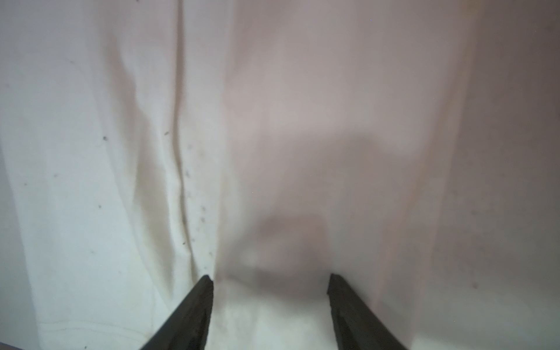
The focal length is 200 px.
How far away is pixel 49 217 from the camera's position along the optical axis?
133 mm

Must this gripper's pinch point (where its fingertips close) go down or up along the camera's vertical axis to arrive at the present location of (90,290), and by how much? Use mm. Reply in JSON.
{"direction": "down", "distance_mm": 26}

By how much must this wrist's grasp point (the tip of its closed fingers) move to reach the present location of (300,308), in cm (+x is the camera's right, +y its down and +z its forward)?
(1.8, 1.7, 1.2)

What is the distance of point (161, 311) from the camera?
128mm

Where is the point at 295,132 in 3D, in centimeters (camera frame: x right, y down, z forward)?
(1.2, -1.8, 8.7)

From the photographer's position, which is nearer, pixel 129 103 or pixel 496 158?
pixel 496 158

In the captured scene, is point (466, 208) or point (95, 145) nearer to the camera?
point (466, 208)

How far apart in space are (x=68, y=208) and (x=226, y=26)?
145 mm

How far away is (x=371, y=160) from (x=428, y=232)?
0.126 feet

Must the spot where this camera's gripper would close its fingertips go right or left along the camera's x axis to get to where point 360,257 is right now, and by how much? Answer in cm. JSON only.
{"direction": "right", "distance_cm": 4.5}

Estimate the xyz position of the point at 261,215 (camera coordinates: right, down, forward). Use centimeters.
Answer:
(-0.4, 2.0, 10.0)

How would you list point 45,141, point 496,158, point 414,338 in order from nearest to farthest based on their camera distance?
1. point 496,158
2. point 414,338
3. point 45,141

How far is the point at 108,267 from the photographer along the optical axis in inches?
5.10

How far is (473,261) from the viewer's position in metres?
0.082

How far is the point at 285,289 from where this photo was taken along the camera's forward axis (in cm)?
10.6

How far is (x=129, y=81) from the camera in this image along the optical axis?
0.099m

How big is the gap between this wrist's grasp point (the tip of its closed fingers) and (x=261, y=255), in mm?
15

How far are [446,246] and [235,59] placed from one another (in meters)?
0.119

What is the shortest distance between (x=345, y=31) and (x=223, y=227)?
101 mm

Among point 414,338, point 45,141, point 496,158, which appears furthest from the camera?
point 45,141

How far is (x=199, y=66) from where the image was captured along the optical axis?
0.090m

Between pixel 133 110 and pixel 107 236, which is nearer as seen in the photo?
pixel 133 110

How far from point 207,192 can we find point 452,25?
4.66 inches

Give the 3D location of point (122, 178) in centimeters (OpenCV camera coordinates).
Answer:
(-8.3, 0.2, 11.2)

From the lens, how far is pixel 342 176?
0.087 meters

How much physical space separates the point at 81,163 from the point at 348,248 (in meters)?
0.157

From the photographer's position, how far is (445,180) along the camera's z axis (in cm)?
7.9
